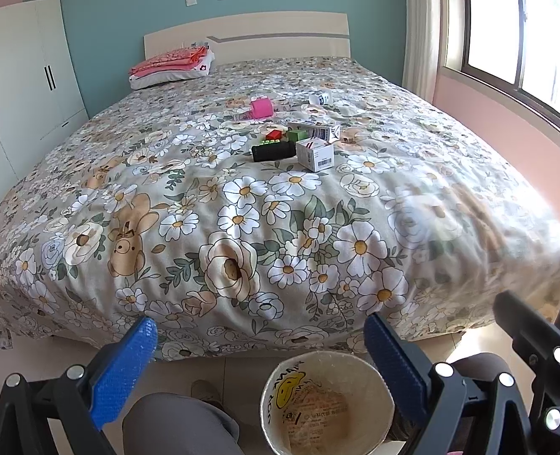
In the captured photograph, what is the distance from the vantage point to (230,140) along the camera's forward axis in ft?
1.924

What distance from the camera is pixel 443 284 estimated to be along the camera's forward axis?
0.335 metres

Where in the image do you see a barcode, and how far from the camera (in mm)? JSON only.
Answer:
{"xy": [315, 155], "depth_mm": 423}

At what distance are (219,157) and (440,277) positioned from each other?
0.470 metres

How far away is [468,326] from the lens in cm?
43.4

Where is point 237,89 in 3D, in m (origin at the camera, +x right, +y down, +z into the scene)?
(-0.195, -0.673, 1.111)

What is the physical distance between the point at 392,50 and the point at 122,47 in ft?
8.167

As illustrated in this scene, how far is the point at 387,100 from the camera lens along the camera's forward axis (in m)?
0.878

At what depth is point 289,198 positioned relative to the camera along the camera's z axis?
0.376 metres

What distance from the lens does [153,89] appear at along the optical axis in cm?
153.4

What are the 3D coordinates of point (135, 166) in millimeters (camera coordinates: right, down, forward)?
(-337, -150, 530)

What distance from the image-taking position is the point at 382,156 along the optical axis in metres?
0.493

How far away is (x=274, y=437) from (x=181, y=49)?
2.278 metres

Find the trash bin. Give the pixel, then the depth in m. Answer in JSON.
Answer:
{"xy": [326, 408], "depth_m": 0.575}

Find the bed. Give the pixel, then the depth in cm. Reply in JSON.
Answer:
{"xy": [217, 227], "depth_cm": 34.8}

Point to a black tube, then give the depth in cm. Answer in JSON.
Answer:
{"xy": [274, 151], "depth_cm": 48.7}

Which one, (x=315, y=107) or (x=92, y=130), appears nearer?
(x=315, y=107)

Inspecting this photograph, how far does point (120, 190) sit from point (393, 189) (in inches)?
20.04

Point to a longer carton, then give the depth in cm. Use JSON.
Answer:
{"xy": [316, 132], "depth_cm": 55.3}

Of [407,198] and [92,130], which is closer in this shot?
[407,198]

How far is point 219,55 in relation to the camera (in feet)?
5.946
